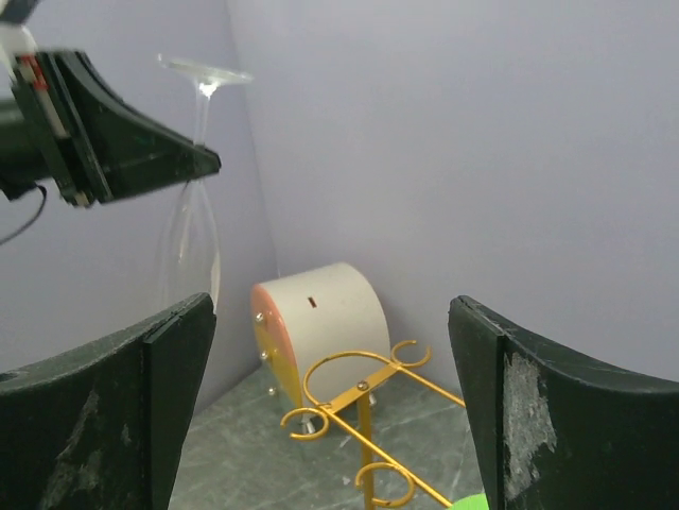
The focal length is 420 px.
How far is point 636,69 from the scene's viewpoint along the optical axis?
47.5 centimetres

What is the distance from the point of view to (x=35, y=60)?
248 millimetres

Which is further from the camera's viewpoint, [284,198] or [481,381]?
[284,198]

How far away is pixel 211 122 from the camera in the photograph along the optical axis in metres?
0.78

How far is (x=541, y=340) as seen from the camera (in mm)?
101

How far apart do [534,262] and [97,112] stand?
0.58m

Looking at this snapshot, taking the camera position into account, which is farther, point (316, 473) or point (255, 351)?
point (255, 351)

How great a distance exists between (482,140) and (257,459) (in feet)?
2.01

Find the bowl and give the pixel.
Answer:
[190, 239]

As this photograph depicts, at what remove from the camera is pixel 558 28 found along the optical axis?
0.50 metres

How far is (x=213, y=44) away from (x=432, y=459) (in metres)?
0.81

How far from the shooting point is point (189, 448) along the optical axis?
28.08 inches

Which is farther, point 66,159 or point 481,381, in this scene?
point 66,159

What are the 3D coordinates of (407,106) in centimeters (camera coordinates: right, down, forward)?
(9.4, -22.6, 64.9)

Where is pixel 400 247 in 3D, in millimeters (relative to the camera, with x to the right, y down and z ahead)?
(95, -9, 753)

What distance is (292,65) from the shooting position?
0.74 metres

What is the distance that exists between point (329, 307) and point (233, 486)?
0.31 m

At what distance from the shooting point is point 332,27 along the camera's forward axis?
66.9 centimetres
